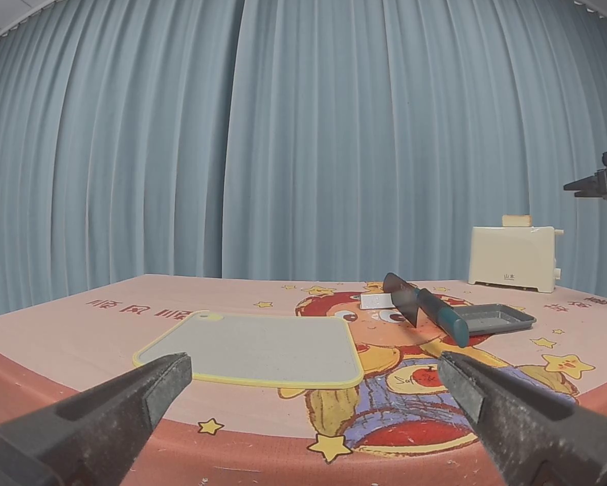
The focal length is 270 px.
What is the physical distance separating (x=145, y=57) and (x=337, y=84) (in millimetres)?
1128

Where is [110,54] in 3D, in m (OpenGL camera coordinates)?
(-1.202, 1.142, -1.189)

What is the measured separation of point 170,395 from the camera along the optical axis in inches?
3.41

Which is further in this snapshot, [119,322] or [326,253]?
[326,253]

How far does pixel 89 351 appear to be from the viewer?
0.850 ft

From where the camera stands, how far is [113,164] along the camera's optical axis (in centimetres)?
124.6

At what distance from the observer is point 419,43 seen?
1.148 metres

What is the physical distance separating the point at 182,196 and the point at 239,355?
1.109 metres

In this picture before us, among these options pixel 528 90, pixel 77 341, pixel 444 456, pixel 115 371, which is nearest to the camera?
pixel 444 456

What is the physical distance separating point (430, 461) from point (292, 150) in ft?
4.099

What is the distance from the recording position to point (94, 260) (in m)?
1.286

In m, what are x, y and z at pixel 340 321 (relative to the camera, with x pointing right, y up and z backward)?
(0.058, -0.124, -0.413)

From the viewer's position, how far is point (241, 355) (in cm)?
29.6

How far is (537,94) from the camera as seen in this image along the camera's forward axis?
112.5 centimetres

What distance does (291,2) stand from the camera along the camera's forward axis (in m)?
1.155

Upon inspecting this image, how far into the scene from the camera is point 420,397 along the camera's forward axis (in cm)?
21.2

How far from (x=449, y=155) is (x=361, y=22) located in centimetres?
85.8

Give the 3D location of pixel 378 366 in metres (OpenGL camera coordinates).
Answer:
(0.081, -0.136, -0.276)

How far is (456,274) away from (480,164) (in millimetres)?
584

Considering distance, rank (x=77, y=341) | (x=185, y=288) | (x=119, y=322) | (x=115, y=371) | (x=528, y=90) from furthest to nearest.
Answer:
(x=528, y=90) → (x=185, y=288) → (x=119, y=322) → (x=77, y=341) → (x=115, y=371)

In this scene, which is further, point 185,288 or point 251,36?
point 251,36

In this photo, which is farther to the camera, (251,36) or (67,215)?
(67,215)

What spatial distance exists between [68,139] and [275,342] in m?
1.840
